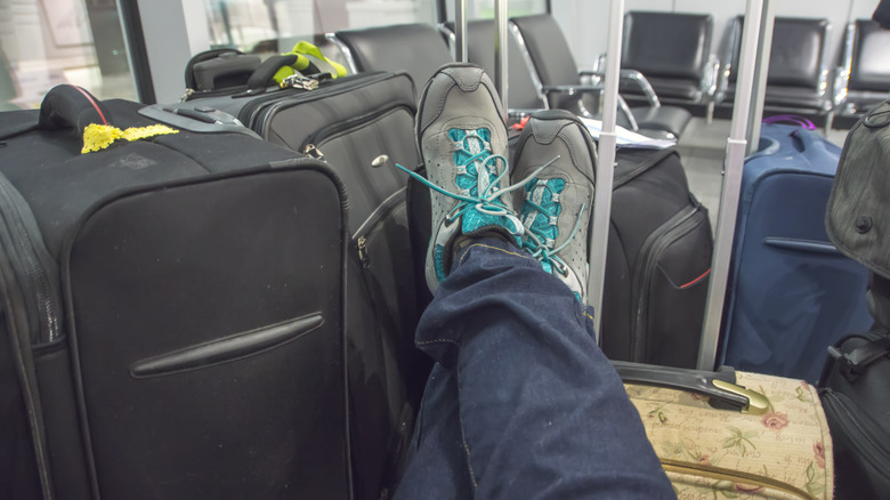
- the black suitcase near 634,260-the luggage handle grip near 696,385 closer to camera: luggage handle grip
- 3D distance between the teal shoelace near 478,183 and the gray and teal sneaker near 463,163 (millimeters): 34
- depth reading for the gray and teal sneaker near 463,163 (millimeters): 873
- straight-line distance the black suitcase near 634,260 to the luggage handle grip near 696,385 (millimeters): 254
